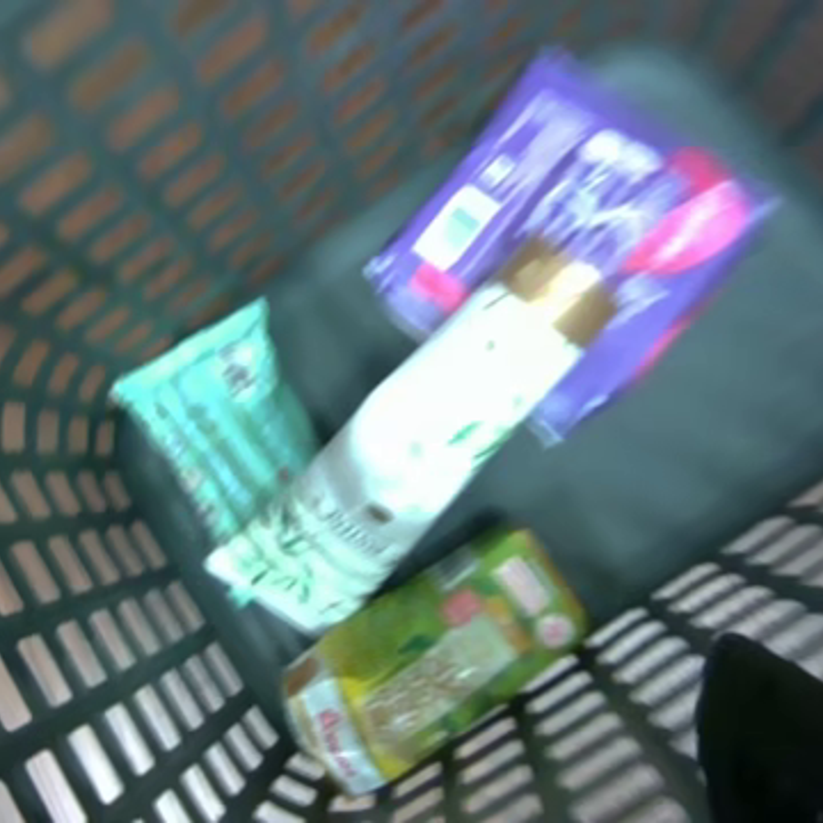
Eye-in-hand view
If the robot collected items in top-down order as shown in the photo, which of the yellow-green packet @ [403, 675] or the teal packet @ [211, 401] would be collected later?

the yellow-green packet

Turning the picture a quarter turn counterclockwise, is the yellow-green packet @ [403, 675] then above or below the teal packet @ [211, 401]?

above

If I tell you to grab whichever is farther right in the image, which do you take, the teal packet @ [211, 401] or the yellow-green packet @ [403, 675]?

the yellow-green packet

